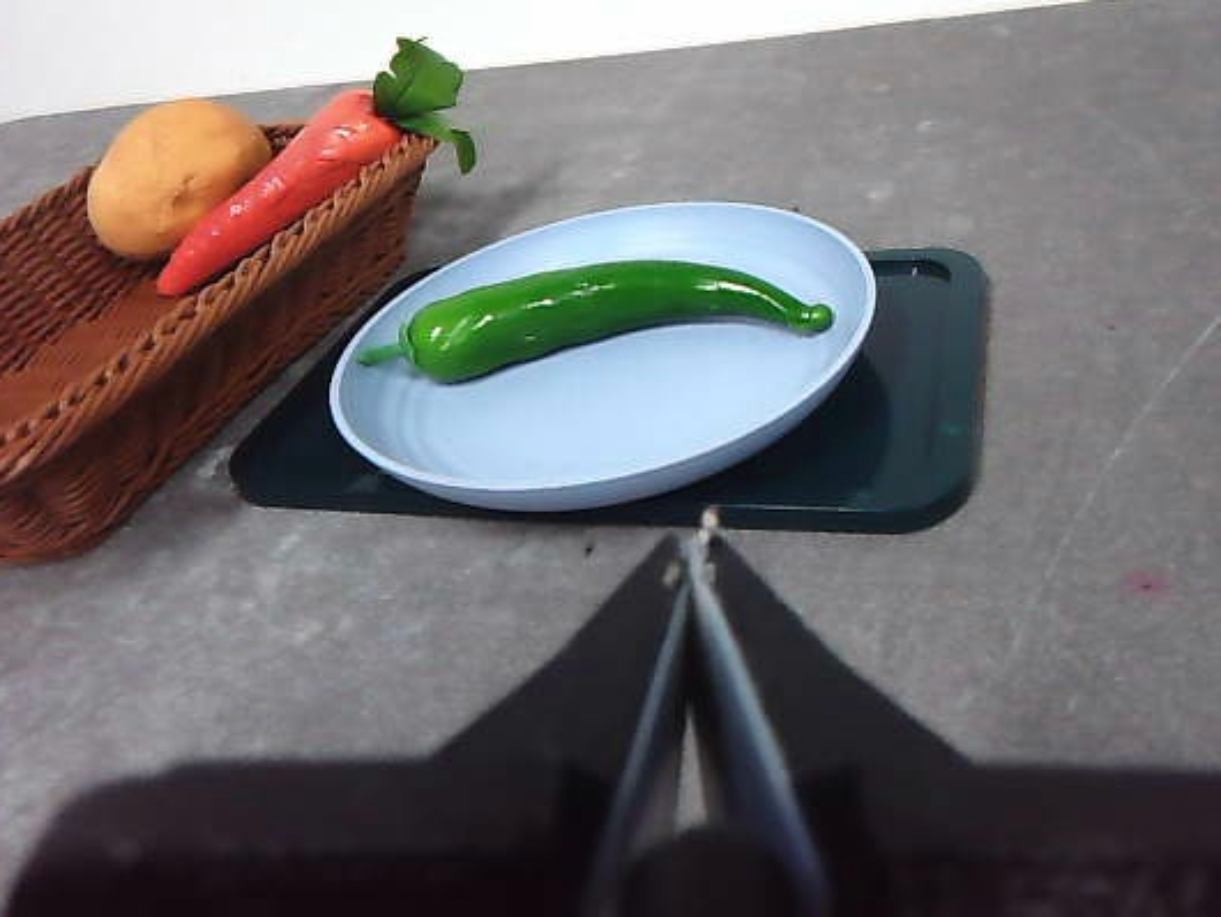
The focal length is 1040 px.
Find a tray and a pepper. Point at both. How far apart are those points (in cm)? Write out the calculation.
Tray: at (915, 436), depth ≈ 33.1 cm
Pepper: at (593, 309), depth ≈ 40.0 cm
Difference across the image ≈ 11.8 cm
Depth difference = 40.0 - 33.1 = 6.9 cm
Distance = √(difference across the image² + depth difference²) = √(11.8² + 6.9²) = 13.7 cm
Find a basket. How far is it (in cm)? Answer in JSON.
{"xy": [123, 390], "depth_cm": 33.5}
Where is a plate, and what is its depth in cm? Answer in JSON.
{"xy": [607, 420], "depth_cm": 36.8}
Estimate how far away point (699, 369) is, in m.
0.38
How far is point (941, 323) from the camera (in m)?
0.38
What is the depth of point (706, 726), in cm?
11.3
